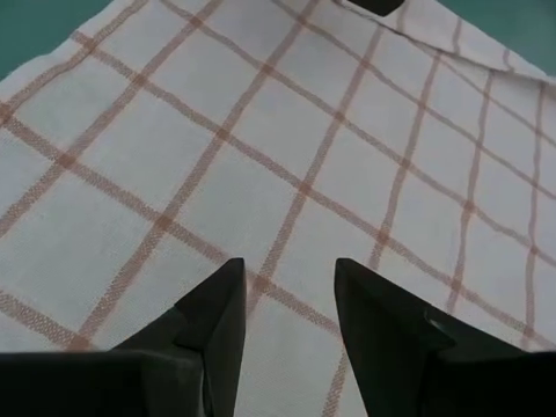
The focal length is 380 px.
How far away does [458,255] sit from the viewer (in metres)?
0.255

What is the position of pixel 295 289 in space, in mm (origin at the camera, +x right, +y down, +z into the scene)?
(9, 42, 195)

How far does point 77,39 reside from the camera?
0.655ft

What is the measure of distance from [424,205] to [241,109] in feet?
0.456

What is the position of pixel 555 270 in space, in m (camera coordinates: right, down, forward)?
(0.209, 0.047, 0.293)

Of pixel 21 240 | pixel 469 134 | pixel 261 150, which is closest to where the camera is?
pixel 21 240

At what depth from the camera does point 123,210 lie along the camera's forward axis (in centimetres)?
17.3

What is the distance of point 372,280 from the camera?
90 millimetres

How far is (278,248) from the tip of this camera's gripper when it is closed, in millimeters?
91

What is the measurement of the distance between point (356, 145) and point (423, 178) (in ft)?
0.186

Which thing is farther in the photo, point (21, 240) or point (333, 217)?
point (333, 217)

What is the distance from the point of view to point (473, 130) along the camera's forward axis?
12.68 inches

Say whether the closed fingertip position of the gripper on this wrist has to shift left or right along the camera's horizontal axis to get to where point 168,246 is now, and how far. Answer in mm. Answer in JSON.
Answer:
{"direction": "left", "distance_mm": 56}

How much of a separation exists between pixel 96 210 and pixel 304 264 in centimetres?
10.8

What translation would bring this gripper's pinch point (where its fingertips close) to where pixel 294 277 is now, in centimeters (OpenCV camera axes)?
(0.5, 1.6, 8.8)

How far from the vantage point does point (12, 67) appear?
0.179m

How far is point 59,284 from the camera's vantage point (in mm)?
149

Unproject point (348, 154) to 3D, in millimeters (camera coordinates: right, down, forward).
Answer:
(46, -35, 251)

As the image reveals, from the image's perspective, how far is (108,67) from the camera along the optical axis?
0.659 feet

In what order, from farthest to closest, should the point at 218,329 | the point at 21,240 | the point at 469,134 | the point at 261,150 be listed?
1. the point at 469,134
2. the point at 261,150
3. the point at 21,240
4. the point at 218,329

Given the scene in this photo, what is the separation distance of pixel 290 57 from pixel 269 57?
17 millimetres

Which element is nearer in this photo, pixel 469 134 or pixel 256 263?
pixel 256 263

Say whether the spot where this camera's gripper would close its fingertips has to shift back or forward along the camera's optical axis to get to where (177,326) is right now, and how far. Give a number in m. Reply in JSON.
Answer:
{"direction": "back", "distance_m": 0.044}

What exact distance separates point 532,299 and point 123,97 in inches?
11.68

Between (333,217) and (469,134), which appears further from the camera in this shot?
(469,134)

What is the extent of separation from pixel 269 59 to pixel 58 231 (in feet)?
0.569

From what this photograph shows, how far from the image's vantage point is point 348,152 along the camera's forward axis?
25.1 cm
